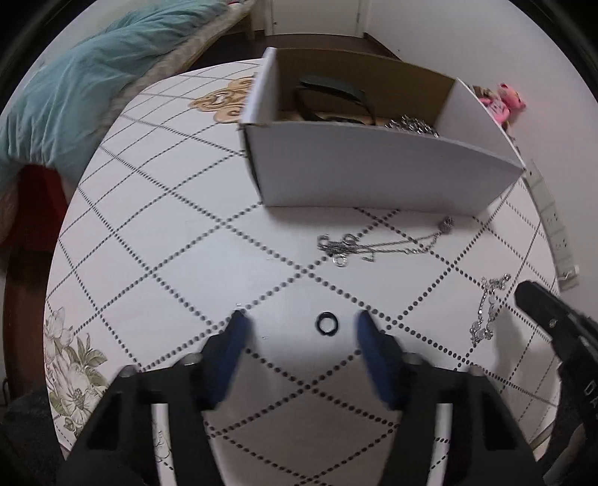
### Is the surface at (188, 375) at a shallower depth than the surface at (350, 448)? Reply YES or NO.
YES

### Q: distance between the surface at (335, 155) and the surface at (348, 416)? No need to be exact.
roughly 143 mm

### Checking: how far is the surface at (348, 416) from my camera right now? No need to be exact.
roughly 105 mm

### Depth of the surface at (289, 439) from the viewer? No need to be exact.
roughly 100 mm

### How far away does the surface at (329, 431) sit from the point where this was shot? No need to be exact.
roughly 102 mm

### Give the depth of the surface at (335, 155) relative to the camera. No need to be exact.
roughly 107 mm

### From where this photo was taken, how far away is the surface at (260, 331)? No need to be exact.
roughly 124 mm

